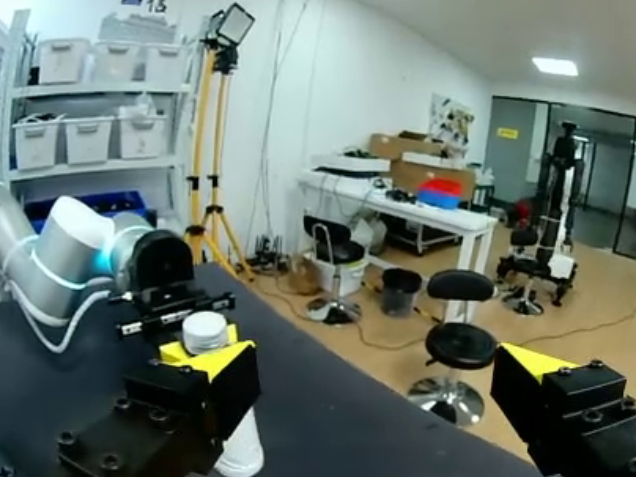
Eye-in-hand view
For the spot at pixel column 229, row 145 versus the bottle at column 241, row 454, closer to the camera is the bottle at column 241, row 454.
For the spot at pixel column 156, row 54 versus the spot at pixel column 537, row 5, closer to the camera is the spot at pixel column 156, row 54.
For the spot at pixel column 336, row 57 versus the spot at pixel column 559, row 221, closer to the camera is the spot at pixel column 559, row 221.
